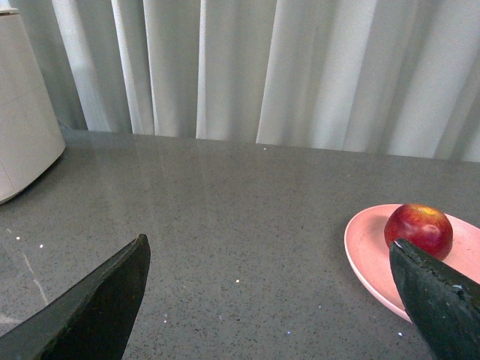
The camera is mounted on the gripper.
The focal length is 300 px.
Starting from the centre of the picture, which direction leads away from the plate at x=365, y=247, right or left?
(1) left (2) right
Answer:
1
To group a napkin with the plate at x=365, y=247, which side of the photo, right or left, should it be placed on?
(1) left (2) right
Answer:
2
Would the NumPy slice img[:, :img.shape[1] // 2] include the apple?
(1) yes (2) no
Answer:
2
